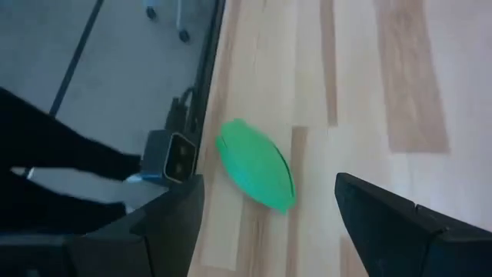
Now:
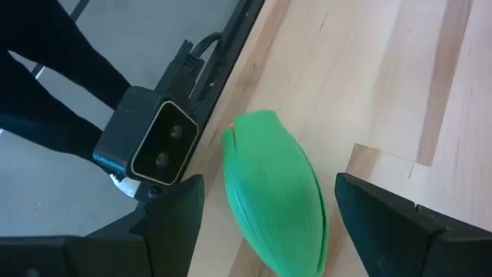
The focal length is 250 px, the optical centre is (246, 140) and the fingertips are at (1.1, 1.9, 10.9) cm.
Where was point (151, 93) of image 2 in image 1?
[163, 131]
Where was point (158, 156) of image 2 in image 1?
[176, 166]
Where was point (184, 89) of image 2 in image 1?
[180, 125]
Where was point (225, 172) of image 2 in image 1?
[224, 164]
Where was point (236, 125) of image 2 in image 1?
[223, 134]
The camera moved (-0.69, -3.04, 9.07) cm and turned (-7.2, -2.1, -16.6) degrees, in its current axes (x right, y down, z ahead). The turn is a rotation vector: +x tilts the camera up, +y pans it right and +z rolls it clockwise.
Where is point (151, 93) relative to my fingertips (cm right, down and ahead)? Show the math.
Same point in image 1: (163, 131)
Lens distortion: small
Without the rotation = (163, 131) rotated by (7.2, 2.1, 16.6) degrees = (182, 78)
Parallax in x = 182 - 151 = 31 px
Pixels from centre = 182 - 246 = -64 px
Depth = (focal length * move right - pixels from centre * move ahead) / parallax = (250 * (-0.69) - (-64) * 9.07) / 31 = (-172.5 - (-580.48)) / 31 = 407.98 / 31 = 13.2 cm
Right of the camera = (x - centre x) * depth / focal length = (151 - 246) * 13.2 / 250 = -5.0 cm
Down from the camera = (y - centre y) * depth / focal length = (93 - 140) * 13.2 / 250 = -2.5 cm
Offset = (right, down, depth) - fingertips = (-5.0, -2.5, 13.2) - (1.1, 1.9, 10.9) = (-6.1, -4.4, 2.3) cm
Is that point where the fingertips would close? no
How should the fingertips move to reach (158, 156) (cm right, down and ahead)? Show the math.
Same point in image 1: (176, 166)
Lens distortion: small
Without the rotation = (176, 166) rotated by (7.2, 2.1, 16.6) degrees = (186, 115)
Parallax in y = 115 - 156 = -41 px
Pixels from centre = 115 - 140 = -25 px
Depth = (focal length * move down - pixels from centre * move ahead) / parallax = (250 * (-3.04) - (-25) * 9.07) / (-41) = (-760 - (-226.75)) / (-41) = -533.25 / (-41) = 13.0 cm
Right of the camera = (x - centre x) * depth / focal length = (158 - 246) * 13.0 / 250 = -4.6 cm
Down from the camera = (y - centre y) * depth / focal length = (156 - 140) * 13.0 / 250 = 0.8 cm
Offset = (right, down, depth) - fingertips = (-4.6, 0.8, 13.0) - (1.1, 1.9, 10.9) = (-5.7, -1.1, 2.1) cm
Is that point where the fingertips would close? no
